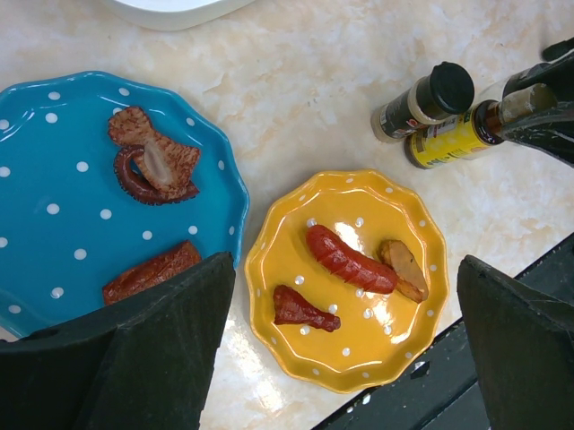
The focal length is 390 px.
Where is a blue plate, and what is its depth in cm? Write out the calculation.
Location: (54, 230)
Edge pixels: (47, 81), (112, 279)
Size in pixels = sqrt((112 - 47)**2 + (279 - 81)**2) = 208 px
True size ~ 14.6 cm
Depth = focal length * true size / size in pixels = 390 * 14.6 / 208 = 27.4 cm
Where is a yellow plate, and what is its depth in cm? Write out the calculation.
Location: (352, 358)
Edge pixels: (338, 172), (356, 389)
Size in pixels = sqrt((356 - 338)**2 + (389 - 172)**2) = 218 px
True size ~ 19.2 cm
Depth = focal length * true size / size in pixels = 390 * 19.2 / 218 = 34.3 cm
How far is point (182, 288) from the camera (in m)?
0.105
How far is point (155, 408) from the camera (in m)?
0.089
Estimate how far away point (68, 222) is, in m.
0.277
